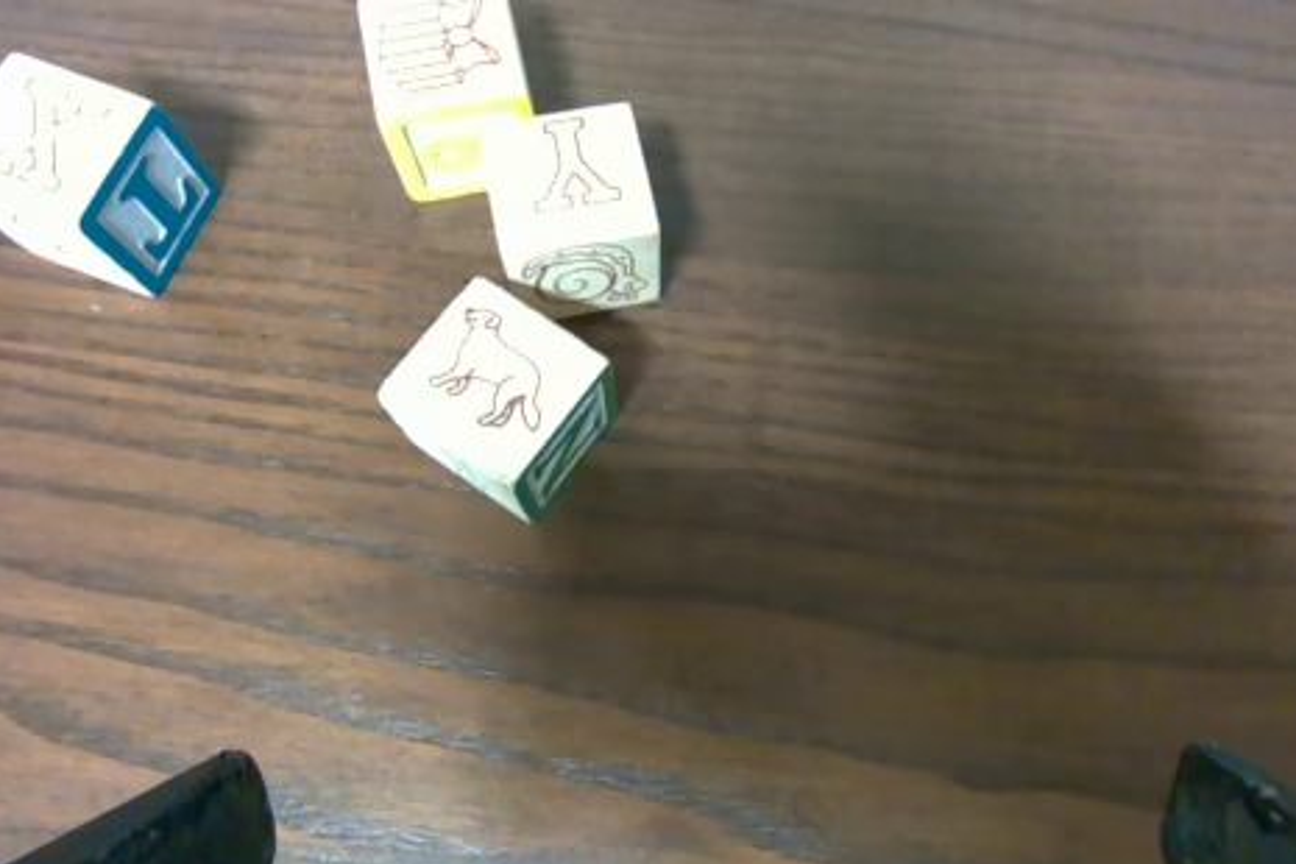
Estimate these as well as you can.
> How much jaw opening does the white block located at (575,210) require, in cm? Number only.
2.9
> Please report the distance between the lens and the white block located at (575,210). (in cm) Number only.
16.7
